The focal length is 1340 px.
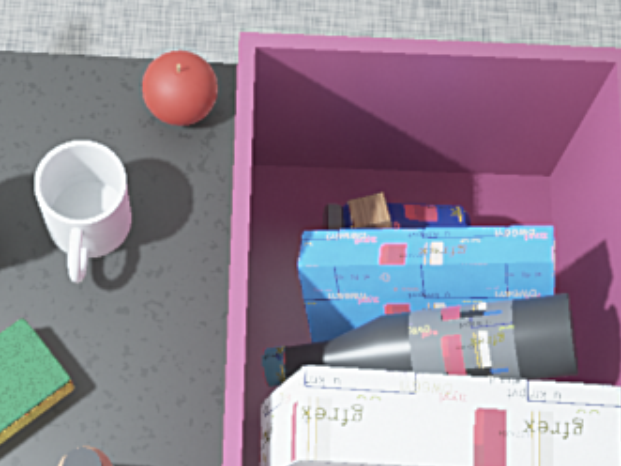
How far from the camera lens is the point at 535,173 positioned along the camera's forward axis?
122.7cm

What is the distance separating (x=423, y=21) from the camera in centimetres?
212.0

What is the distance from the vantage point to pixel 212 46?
2082 millimetres

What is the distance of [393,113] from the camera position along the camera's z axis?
1.12 meters

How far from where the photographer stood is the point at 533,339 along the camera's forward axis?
3.113ft

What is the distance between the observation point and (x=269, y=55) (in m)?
1.03

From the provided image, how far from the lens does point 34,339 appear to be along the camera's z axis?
3.658 ft

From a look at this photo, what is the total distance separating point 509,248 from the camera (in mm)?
980

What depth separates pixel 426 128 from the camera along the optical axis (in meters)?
1.14
